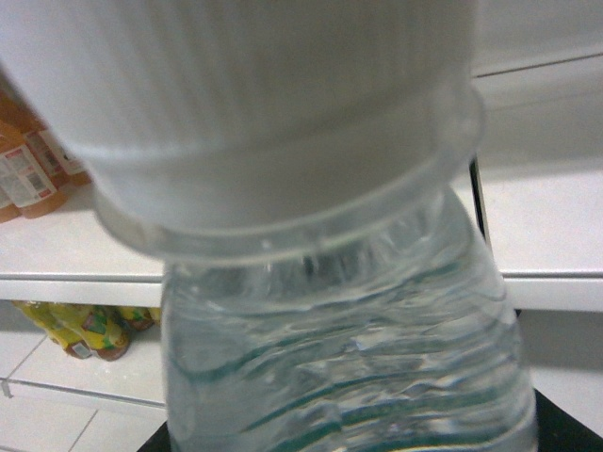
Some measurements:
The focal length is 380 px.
What's the range from the camera to the spot at (65, 397), in mm? Format: JSON Answer: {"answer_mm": 686}
What's the range from the camera to the spot at (8, 151), in mm? Format: JSON Answer: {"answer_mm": 564}
What's the range from the camera to the spot at (491, 70), in mm? Format: JSON Answer: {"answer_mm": 484}
What's the range from the camera to the spot at (127, 376), in mm? Format: JSON Answer: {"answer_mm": 686}
What's the range from the camera to the spot at (501, 199), in mm? Format: JSON Answer: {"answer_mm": 346}
